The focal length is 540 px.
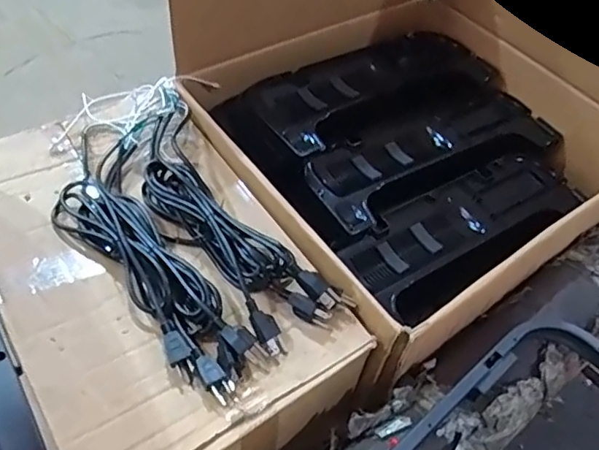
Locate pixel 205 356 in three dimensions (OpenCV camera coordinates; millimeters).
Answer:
(-103, 143, 595)

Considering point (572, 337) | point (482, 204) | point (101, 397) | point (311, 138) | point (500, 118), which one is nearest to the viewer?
point (101, 397)

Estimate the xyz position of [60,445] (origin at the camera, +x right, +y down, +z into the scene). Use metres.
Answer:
(-0.234, 0.215, 0.531)

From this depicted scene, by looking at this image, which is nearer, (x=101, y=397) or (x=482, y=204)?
(x=101, y=397)

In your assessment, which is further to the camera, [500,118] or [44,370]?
[500,118]

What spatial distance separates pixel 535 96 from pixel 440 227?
35.8cm

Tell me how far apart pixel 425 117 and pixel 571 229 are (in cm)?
30.9

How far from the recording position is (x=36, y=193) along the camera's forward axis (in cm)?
73.1

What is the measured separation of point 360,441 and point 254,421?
0.139 metres

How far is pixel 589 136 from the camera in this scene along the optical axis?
95.3cm

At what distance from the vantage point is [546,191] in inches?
36.58

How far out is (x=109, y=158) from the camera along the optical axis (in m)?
0.769

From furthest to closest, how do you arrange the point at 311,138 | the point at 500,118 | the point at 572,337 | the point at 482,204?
the point at 500,118
the point at 482,204
the point at 311,138
the point at 572,337

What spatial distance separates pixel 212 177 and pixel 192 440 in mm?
366

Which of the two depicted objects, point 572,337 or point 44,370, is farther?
point 572,337

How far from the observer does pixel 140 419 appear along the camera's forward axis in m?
0.559

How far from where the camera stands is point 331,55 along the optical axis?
960 millimetres

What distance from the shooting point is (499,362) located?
2.118 ft

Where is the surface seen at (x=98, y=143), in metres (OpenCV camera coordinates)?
(-0.296, -0.119, 0.799)

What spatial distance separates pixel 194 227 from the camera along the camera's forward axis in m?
0.700

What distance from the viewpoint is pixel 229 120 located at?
847 millimetres

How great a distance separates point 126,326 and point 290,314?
192mm

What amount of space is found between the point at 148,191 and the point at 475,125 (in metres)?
0.580
